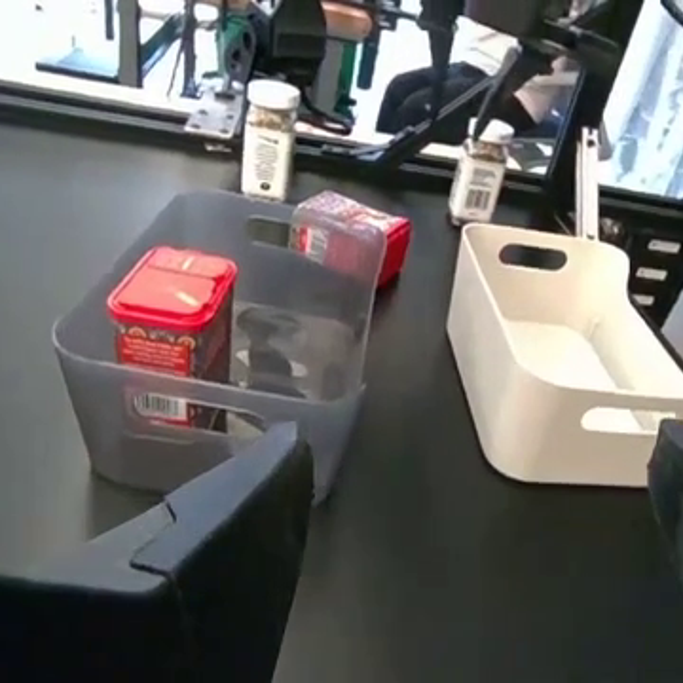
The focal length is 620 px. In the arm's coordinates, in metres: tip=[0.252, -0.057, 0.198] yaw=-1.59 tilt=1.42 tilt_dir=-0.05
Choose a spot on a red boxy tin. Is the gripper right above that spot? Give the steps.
Red boxy tin: pixel (171, 300)
Going straight down, the gripper lands: below the image
Offset right in the image ≈ -0.115 m
Offset up in the image ≈ 0.174 m
Image right, in the arm's axes = (cos(yaw), sin(yaw)) = (cos(-1.59), sin(-1.59)) = (-0.019, -1.000)
Image up, in the arm's axes = (-sin(yaw), cos(yaw)) = (1.000, -0.019)
Move = offset right · image right + offset up · image up = -0.115 · (-0.019, -1.000) + 0.174 · (1.000, -0.019) = (0.176, 0.112) m
Target = tip + move = (0.252, -0.057) + (0.176, 0.112) = (0.428, 0.055) m
Length of the move = √(0.176² + 0.112²) = 0.209 m
Lined up (within 0.02 m)? 0.209 ≥ 0.02, so no
